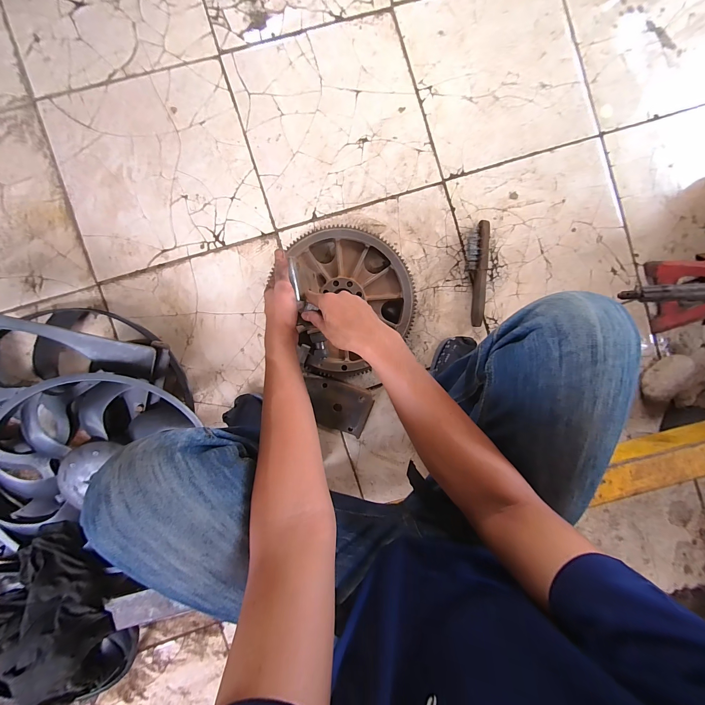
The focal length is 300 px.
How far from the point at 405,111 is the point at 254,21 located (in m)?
0.383

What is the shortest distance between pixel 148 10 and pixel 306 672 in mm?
1117

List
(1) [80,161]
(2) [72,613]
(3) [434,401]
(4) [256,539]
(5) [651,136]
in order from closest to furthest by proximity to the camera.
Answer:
(4) [256,539] < (3) [434,401] < (2) [72,613] < (1) [80,161] < (5) [651,136]

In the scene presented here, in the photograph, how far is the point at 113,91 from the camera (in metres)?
0.636

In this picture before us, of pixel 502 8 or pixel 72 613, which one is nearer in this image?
pixel 72 613

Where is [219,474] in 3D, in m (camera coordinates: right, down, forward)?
(-0.120, 0.110, 0.269)

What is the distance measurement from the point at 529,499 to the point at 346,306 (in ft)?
0.908

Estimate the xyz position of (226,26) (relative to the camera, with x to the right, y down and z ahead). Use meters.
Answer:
(-0.276, -0.713, 0.653)

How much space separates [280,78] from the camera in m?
0.664

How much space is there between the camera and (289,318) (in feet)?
1.379

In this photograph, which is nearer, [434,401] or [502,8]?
[434,401]

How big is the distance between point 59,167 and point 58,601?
85.8 cm

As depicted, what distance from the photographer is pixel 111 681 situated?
0.624 meters

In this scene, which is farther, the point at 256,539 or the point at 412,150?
the point at 412,150

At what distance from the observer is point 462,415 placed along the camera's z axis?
12.95 inches

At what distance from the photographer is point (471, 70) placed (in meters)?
0.685

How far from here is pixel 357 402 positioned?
67.0 centimetres

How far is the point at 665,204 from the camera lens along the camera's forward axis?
0.728 metres

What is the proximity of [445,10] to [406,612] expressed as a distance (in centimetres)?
109.1

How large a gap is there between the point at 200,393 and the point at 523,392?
0.633m

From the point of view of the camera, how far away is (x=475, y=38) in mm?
679

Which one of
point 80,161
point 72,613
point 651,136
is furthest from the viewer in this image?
point 651,136

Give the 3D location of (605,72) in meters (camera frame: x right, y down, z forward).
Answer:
(0.597, -0.661, 0.706)
